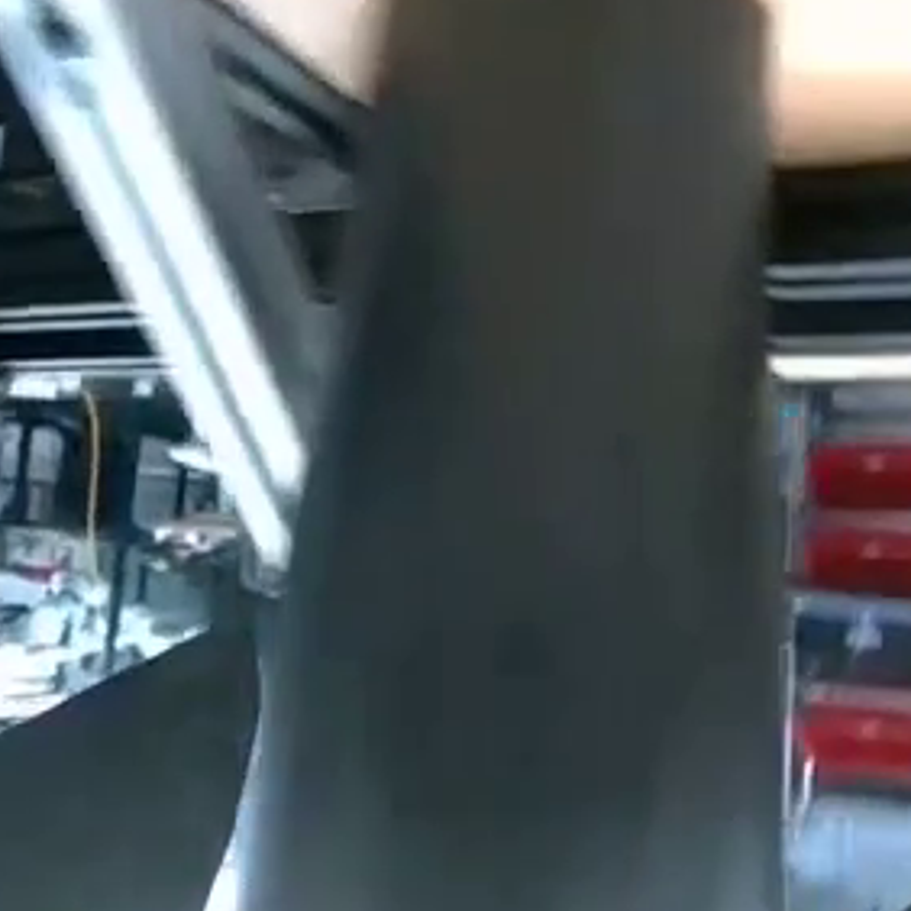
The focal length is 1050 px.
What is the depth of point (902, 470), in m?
4.28
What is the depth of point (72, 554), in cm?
433.6
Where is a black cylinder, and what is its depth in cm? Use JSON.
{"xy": [518, 482], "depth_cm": 12.4}
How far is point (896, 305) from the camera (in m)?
0.22
